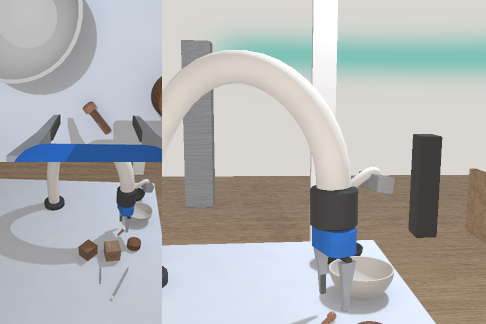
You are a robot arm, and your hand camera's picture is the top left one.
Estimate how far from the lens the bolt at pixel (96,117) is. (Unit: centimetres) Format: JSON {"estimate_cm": 18.4}
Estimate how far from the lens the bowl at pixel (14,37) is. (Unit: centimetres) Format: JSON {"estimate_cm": 17.9}
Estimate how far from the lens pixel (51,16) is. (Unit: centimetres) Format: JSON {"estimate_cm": 17.4}
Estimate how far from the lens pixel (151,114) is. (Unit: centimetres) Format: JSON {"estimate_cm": 19.0}
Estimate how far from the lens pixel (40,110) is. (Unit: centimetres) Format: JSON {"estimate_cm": 19.7}
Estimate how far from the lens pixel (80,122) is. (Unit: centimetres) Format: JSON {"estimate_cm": 19.6}
